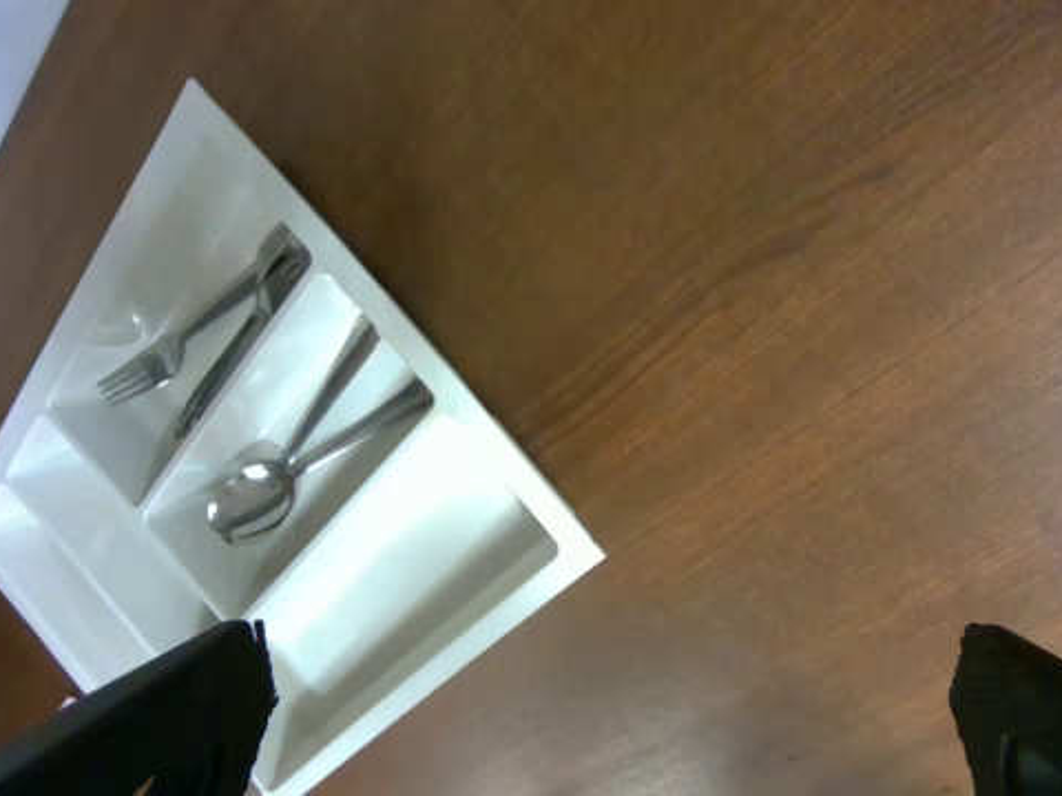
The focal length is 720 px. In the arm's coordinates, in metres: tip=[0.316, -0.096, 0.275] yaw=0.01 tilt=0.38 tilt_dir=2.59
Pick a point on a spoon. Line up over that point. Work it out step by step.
Spoon: at (248, 507)
Spot straight below the gripper: (792, 344)
Gap right in the image: about -0.338 m
Gap up in the image: about -0.125 m
Image right, in the arm's axes = (cos(yaw), sin(yaw)) = (cos(0.01), sin(0.01)) = (1.000, 0.010)
Image up, in the arm's axes = (-sin(yaw), cos(yaw)) = (-0.010, 1.000)
Move = gap right * image right + gap up * image up = -0.338 * (1.000, 0.010) + (-0.125) * (-0.010, 1.000) = (-0.337, -0.128) m
Target = tip + move = (0.316, -0.096) + (-0.337, -0.128) = (-0.021, -0.224) m
Length of the move = sqrt((-0.337)^2 + (-0.128)^2) = 0.360 m
Already lined up (within 0.02 m)? 0.360 >= 0.02, so no
